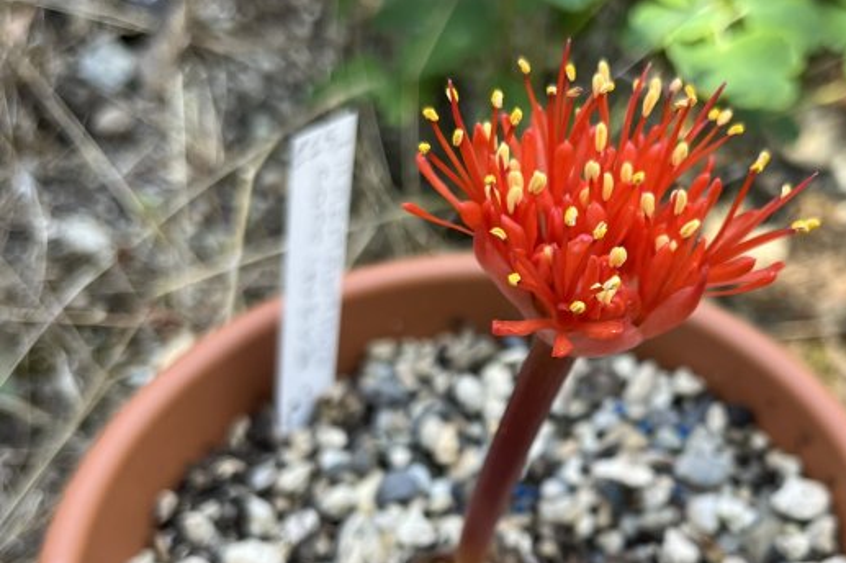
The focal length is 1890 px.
Query: Next: the white plastic label seen at (313,265) or the red flower stalk, which is closer to the camera?
Result: The red flower stalk
Query: The spot at pixel (184,103) closer than 8 inches to the lens? (Y/N)
Result: N
Query: Pick the nearer of the spot at pixel (766,470) and the spot at pixel (110,72).
Result: The spot at pixel (766,470)
Query: Find the distance between the spot at pixel (333,552) and the camera.
Result: 15.3 inches
